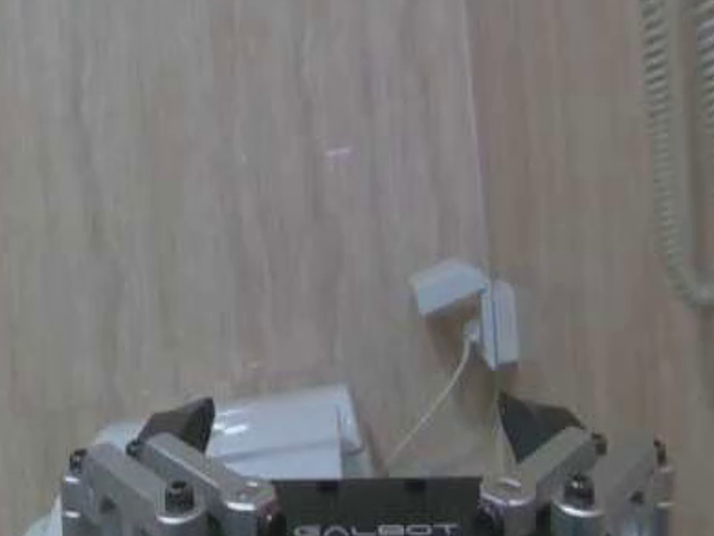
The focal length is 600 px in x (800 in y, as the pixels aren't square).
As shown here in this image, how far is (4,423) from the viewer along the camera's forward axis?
0.893 metres

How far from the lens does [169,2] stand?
884 millimetres

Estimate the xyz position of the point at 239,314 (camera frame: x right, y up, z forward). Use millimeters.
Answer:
(-182, -53, 911)

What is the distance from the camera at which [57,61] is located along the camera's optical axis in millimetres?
876

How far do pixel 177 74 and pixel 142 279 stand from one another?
244mm

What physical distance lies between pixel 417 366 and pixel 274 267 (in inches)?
9.88

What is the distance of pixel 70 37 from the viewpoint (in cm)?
87.5

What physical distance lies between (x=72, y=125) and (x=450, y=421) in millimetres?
678

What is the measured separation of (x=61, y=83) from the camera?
878mm

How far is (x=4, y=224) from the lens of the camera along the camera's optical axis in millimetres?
880

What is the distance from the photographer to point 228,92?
89.8 cm

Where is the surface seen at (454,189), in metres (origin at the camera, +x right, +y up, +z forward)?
(0.151, 0.092, 0.923)

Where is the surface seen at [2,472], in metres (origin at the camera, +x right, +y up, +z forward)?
(-0.546, -0.236, 0.894)

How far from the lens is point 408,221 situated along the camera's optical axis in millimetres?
926

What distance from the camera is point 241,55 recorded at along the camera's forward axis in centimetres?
89.5

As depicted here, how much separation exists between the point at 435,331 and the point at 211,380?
0.350 m

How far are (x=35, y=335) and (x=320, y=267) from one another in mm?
444

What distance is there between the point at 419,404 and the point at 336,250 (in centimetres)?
22.4
